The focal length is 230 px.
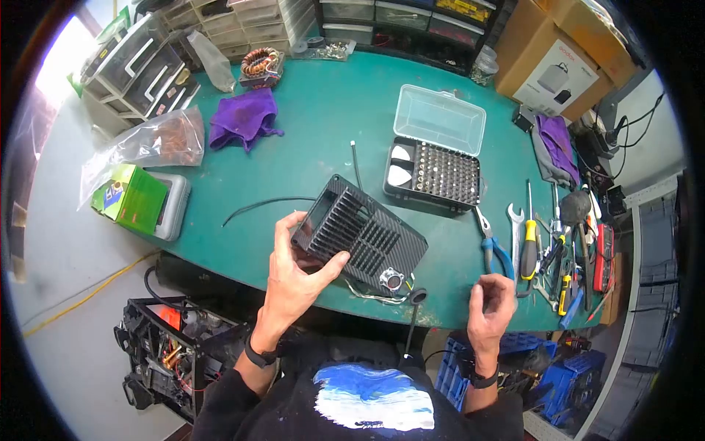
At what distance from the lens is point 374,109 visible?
0.39 m

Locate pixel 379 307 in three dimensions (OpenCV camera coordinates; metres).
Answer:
(0.047, 0.126, 0.329)

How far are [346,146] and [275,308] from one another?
280 millimetres

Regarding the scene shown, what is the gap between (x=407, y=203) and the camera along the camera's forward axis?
13.86 inches

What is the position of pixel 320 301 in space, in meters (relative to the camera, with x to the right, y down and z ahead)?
(-0.044, 0.117, 0.333)

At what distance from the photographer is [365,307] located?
1.084 ft

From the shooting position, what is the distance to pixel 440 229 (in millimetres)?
347

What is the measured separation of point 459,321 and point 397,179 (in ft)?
0.84

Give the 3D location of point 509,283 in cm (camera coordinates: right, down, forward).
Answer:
(22.5, 8.2, 25.1)

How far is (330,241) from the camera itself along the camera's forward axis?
0.26m

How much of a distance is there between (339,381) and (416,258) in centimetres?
20.8

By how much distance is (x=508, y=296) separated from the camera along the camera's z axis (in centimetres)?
24.8

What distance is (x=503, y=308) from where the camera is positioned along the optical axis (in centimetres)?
24.6

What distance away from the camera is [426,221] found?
348 millimetres

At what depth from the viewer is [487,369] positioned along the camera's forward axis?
0.884 feet

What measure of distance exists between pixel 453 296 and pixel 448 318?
3.8 cm

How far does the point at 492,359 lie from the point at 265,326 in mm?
364
